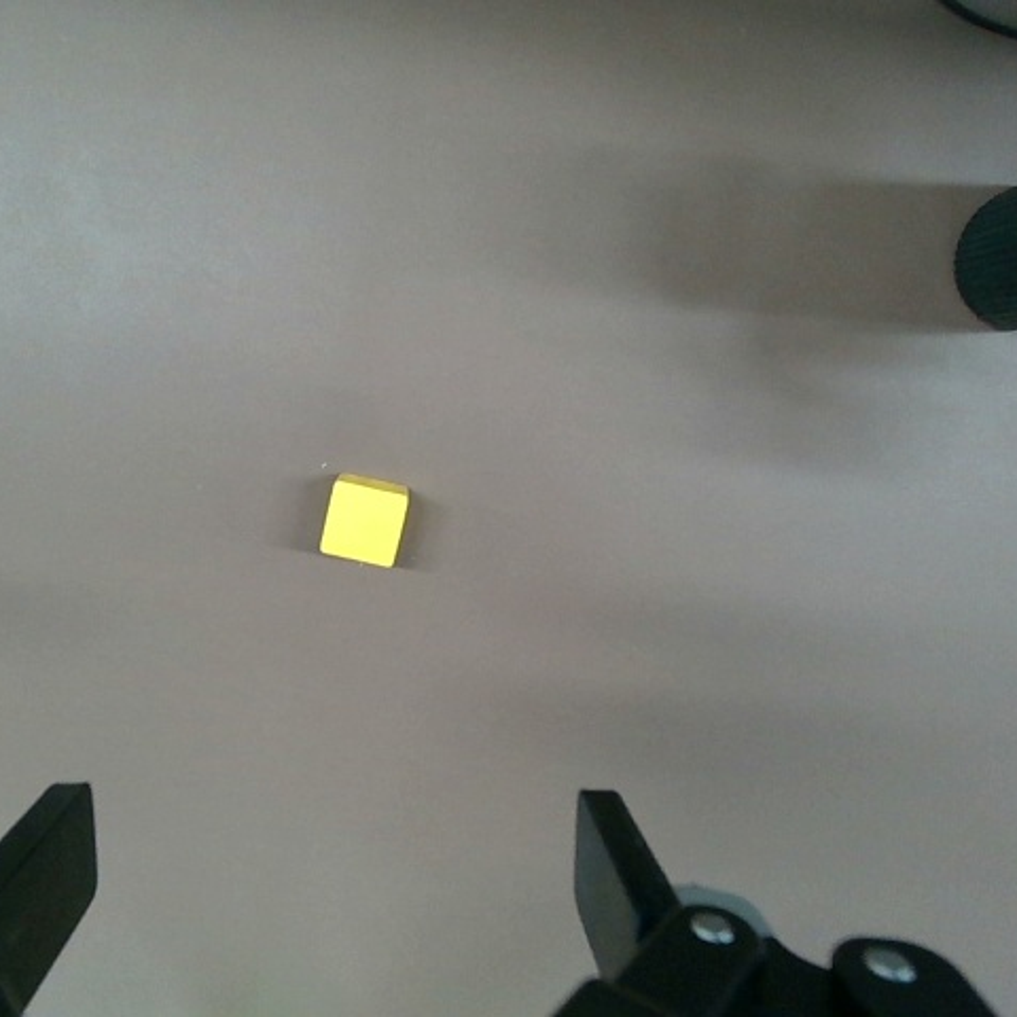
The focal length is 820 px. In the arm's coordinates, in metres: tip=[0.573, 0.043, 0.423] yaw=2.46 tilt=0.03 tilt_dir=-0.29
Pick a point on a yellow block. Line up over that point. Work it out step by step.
Yellow block: at (365, 518)
Where the gripper would land: (390, 530)
Gap right in the image ~ -0.016 m
Gap up in the image ~ 0.009 m
Image right, in the arm's axes = (cos(yaw), sin(yaw)) = (cos(2.46), sin(2.46)) = (-0.777, 0.630)
Image up, in the arm's axes = (-sin(yaw), cos(yaw)) = (-0.630, -0.777)
Move = gap right * image right + gap up * image up = -0.016 * (-0.777, 0.630) + 0.009 * (-0.630, -0.777) = (0.007, -0.017) m
Goal = tip + move = (0.573, 0.043) + (0.007, -0.017) = (0.580, 0.026) m
Length of the move = sqrt(0.007**2 + (-0.017)**2) = 0.018 m
Lined up already (within 0.02 m)? 0.018 < 0.02, so yes
